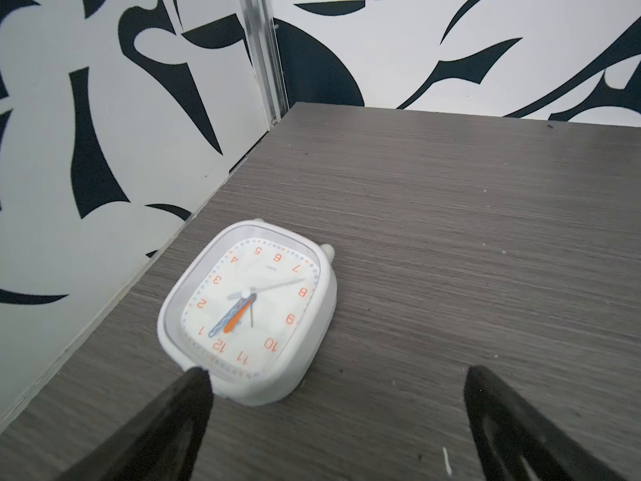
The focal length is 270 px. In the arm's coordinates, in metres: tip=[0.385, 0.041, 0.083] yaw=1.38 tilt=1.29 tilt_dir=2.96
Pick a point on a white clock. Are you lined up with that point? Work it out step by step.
White clock: pixel (248, 312)
Spot straight below the gripper: (340, 438)
Error right in the picture ≈ -0.052 m
Error up in the picture ≈ 0.052 m
Picture right, in the arm's axes = (cos(yaw), sin(yaw)) = (cos(1.38), sin(1.38)) = (0.190, 0.982)
Picture up, in the arm's axes = (-sin(yaw), cos(yaw)) = (-0.982, 0.190)
Move = error right × picture right + error up × picture up = -0.052 × (0.190, 0.982) + 0.052 × (-0.982, 0.190) = (-0.061, -0.041) m
Target = tip + move = (0.385, 0.041) + (-0.061, -0.041) = (0.324, 0.000) m
Distance to move = √((-0.061)² + (-0.041)²) = 0.073 m
Lined up (within 0.02 m)? 0.073 ≥ 0.02, so no
